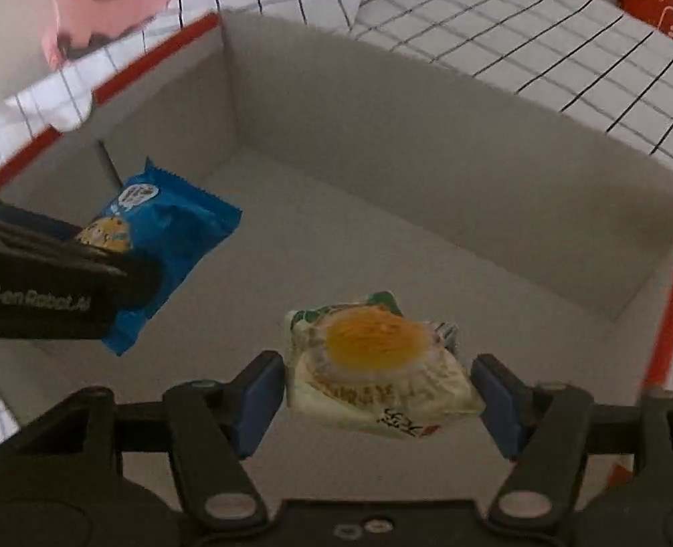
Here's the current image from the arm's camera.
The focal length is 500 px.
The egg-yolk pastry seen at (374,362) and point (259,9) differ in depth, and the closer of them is the egg-yolk pastry seen at (374,362).
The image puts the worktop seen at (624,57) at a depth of 14.6in.
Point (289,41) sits 9.7in from the camera.
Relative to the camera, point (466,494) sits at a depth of 8.1in.
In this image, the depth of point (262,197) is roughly 12.1in.
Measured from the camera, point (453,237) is 10.8in away.
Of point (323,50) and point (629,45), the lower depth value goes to point (323,50).
